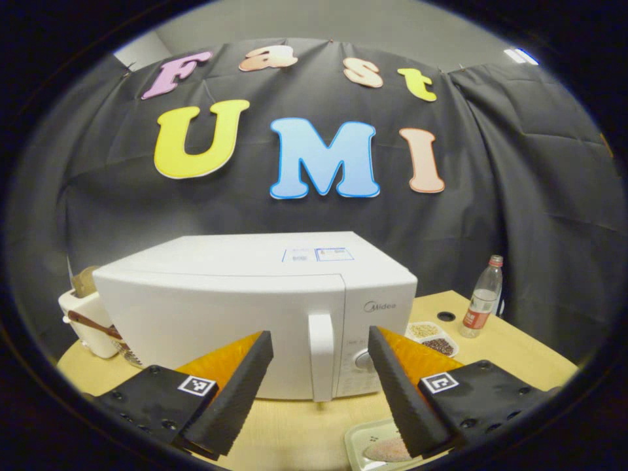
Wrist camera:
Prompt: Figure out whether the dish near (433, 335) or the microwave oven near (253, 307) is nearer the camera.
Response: the microwave oven

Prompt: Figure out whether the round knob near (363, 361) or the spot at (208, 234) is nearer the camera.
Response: the round knob near (363, 361)

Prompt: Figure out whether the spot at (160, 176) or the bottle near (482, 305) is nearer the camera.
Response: the bottle near (482, 305)

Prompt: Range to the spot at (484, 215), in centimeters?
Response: 67.5 cm

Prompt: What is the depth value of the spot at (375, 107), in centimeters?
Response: 62.9 cm

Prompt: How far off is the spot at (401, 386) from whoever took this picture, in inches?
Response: 2.6 in

